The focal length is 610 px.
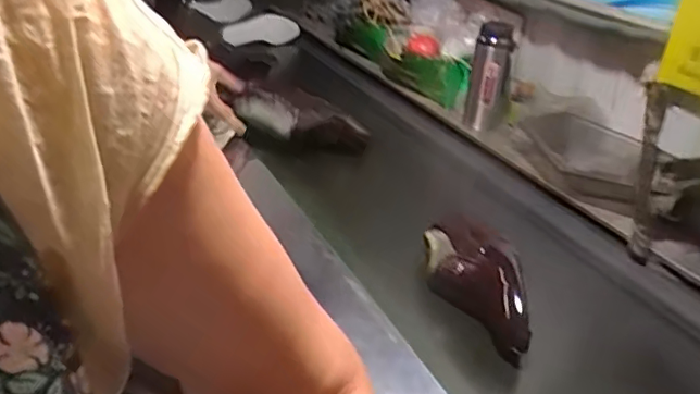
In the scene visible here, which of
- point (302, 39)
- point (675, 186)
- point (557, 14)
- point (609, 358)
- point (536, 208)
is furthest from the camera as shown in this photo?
point (302, 39)

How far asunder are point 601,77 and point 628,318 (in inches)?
22.09

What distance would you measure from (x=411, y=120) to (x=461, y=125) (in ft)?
0.46

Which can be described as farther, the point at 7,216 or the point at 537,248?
the point at 537,248

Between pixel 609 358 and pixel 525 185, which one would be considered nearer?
pixel 609 358

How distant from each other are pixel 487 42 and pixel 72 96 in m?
1.13

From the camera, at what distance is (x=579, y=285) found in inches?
36.72

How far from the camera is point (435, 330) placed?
0.82m

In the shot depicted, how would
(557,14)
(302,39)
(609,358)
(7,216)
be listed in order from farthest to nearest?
(302,39), (557,14), (609,358), (7,216)

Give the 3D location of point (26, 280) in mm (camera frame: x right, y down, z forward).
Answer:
(-98, 25, 187)

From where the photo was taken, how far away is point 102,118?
19.0cm

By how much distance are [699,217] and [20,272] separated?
3.511ft

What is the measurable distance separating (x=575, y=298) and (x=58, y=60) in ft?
2.87

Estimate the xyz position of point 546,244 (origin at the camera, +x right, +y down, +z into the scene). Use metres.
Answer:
(0.322, 0.078, 1.009)

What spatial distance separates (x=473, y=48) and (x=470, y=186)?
1.208ft

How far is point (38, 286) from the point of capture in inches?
7.49

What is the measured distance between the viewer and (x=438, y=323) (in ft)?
2.69

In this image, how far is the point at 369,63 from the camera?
164.3 centimetres

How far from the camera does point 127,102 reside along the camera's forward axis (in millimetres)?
196

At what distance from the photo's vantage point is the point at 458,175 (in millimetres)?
1119

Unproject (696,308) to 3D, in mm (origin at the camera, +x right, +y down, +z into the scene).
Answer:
(479, 154, 850)

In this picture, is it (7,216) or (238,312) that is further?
(238,312)

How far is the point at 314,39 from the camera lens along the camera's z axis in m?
1.90
